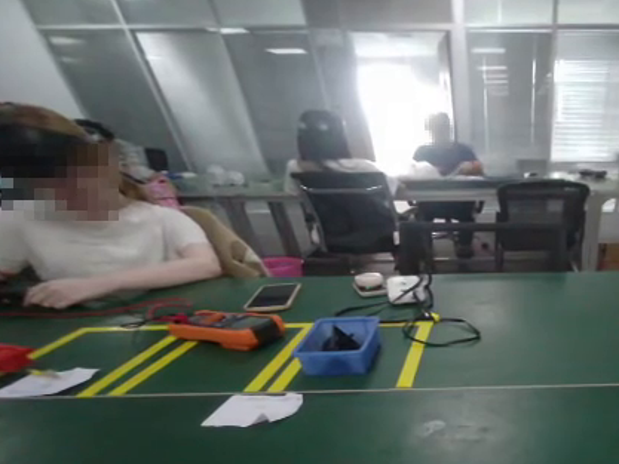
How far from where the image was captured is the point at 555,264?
1.109m

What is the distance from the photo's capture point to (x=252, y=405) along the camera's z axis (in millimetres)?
591

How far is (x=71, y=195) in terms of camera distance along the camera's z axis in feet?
4.378

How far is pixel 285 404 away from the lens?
1.918 ft

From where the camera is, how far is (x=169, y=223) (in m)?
1.491

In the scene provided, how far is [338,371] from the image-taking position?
2.108 feet

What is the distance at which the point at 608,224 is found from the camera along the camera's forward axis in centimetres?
501.2

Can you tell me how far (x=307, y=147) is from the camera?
8.846 feet
